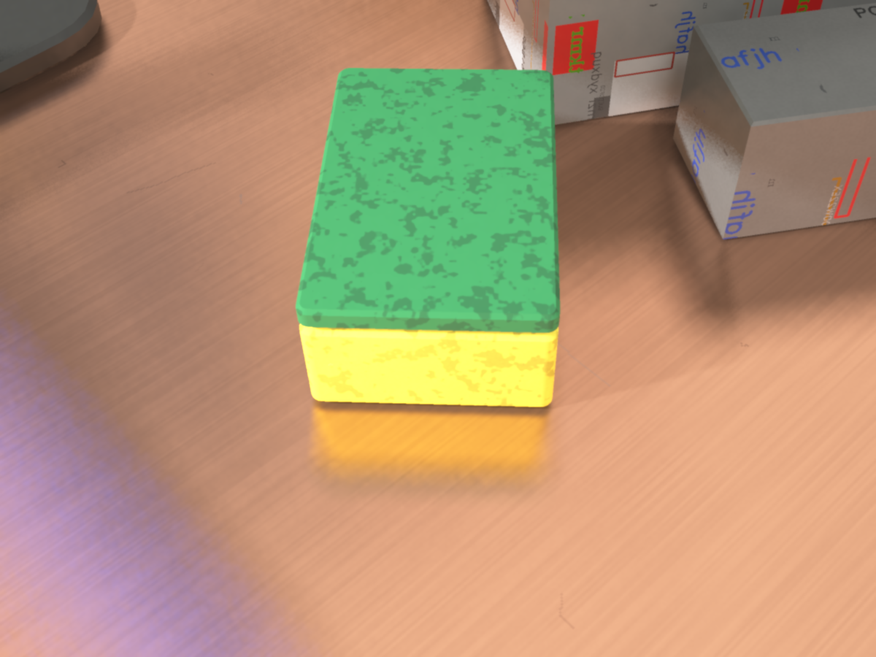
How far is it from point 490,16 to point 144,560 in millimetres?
217

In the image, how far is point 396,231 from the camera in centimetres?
24.6

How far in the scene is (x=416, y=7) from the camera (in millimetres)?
365

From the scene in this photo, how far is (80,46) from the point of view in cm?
35.0

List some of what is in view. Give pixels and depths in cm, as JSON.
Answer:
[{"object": "sponge", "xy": [435, 240], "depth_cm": 24.4}]

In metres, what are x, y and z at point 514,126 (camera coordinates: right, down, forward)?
(0.019, -0.051, 0.269)

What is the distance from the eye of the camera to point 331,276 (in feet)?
0.779

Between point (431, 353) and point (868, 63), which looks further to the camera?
point (868, 63)

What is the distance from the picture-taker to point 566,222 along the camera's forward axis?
295 mm

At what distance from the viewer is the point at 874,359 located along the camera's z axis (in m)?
0.261

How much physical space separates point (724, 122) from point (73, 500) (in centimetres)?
18.3

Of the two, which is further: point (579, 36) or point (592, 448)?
point (579, 36)

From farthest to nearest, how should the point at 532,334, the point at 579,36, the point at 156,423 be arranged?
the point at 579,36
the point at 156,423
the point at 532,334

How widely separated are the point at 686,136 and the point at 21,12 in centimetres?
21.7

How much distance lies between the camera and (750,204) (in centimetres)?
28.0

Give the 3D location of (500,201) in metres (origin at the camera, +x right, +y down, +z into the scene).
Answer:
(0.015, -0.030, 0.252)

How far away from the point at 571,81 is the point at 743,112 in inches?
2.46

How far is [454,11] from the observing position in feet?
1.190
